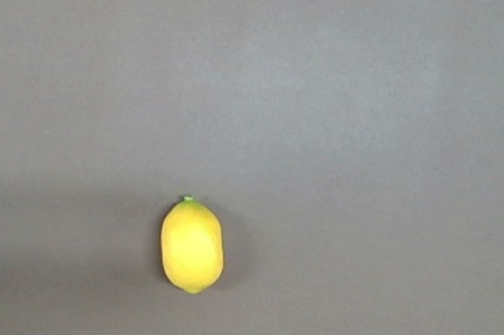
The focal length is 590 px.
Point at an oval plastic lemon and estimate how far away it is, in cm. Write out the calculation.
Location: (190, 228)
Edges: (192, 197), (192, 293)
Span in the image = 293 - 197 = 96 px
True span ≈ 9.1 cm
Distance from the camera = focal length * true span / span in the image = 590 * 9.1 / 96 = 55.9 cm
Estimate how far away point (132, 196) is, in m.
0.605
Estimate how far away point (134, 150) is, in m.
0.601
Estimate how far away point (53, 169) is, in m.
0.604
